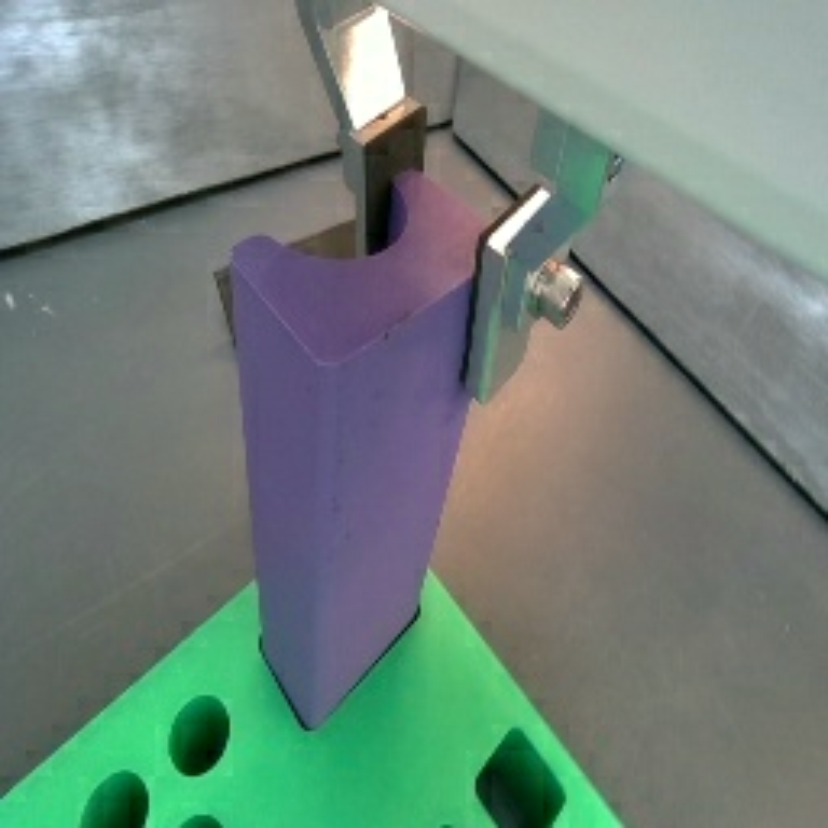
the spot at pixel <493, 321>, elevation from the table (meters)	0.183
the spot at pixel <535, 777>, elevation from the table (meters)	0.039
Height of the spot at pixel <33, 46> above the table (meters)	0.084
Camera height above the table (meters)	0.258
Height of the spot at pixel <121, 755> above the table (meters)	0.053
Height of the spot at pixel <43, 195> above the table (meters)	0.023
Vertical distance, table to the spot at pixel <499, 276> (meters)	0.193
